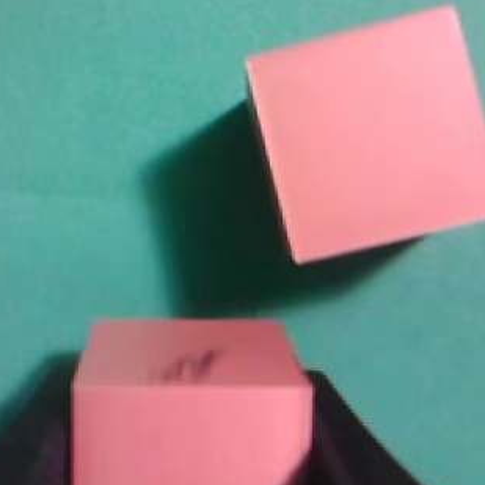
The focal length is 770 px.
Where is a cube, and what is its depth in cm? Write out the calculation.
Pixel: (368, 113)
Endpoints: (269, 163), (483, 107)
Apparent span = √((483 − 269)² + (163 − 107)²) = 221 px
Real span ≈ 3.1 cm
Depth = focal length × real span ÷ apparent span = 770 × 3.1 ÷ 221 = 10.8 cm
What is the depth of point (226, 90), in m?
0.14
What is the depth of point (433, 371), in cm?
13.8
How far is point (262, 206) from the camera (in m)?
0.14
